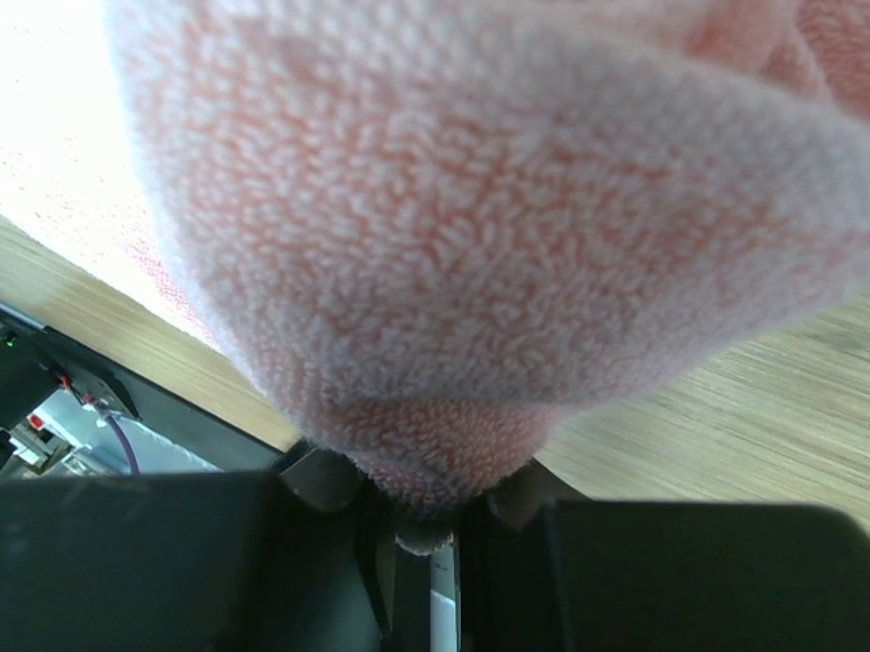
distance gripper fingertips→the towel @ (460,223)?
96 mm, roughly.
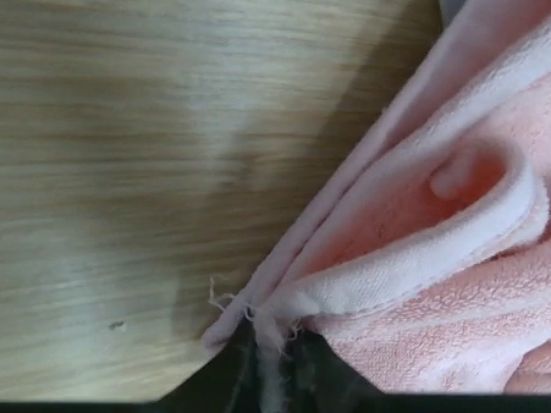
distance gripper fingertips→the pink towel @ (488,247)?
65 mm, roughly.
